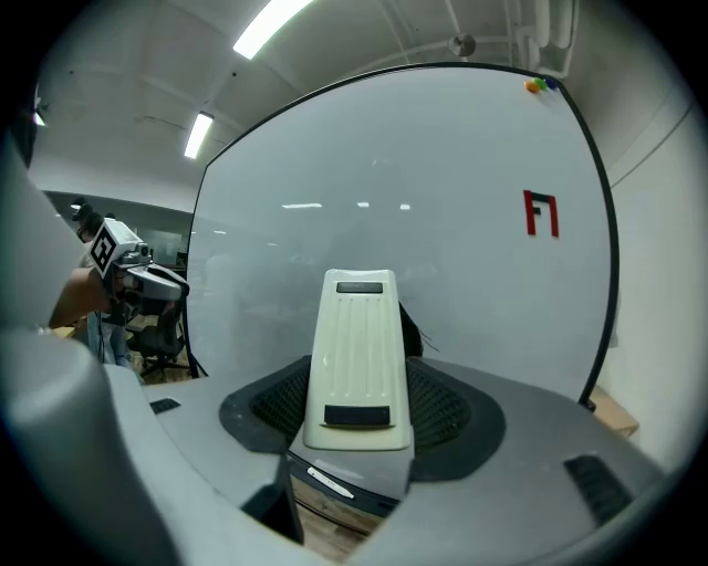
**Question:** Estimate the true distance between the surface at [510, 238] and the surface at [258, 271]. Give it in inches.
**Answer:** 16.3 inches.

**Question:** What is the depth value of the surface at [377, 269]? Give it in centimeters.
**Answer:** 21.4 centimeters.

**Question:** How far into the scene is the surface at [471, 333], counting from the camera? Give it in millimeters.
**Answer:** 166 millimeters.

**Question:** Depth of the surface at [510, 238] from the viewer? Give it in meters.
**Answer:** 0.149 meters.

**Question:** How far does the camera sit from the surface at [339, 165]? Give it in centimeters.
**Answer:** 24.2 centimeters.

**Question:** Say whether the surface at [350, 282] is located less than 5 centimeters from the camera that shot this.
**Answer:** No.

